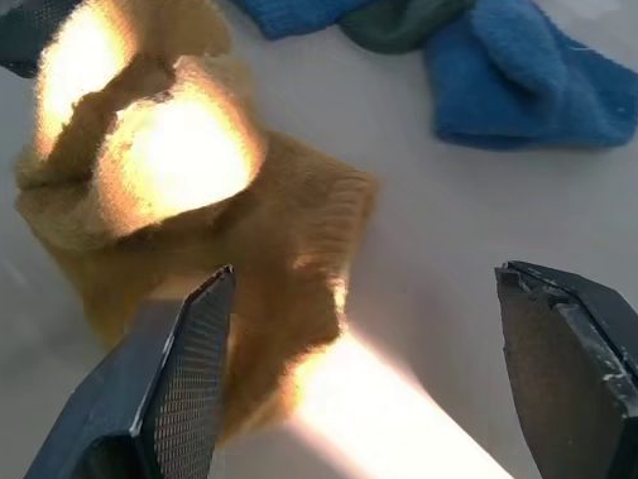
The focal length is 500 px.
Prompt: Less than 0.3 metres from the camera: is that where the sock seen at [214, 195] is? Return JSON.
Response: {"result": true}

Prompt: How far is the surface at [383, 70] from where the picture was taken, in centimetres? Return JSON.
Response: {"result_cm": 20.7}

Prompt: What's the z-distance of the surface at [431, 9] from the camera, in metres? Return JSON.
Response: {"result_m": 0.207}

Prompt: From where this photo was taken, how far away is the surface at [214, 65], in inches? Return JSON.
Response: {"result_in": 4.5}

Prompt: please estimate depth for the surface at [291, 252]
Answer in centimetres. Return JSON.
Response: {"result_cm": 12.1}

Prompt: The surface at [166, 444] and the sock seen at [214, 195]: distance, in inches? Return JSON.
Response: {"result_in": 2.2}

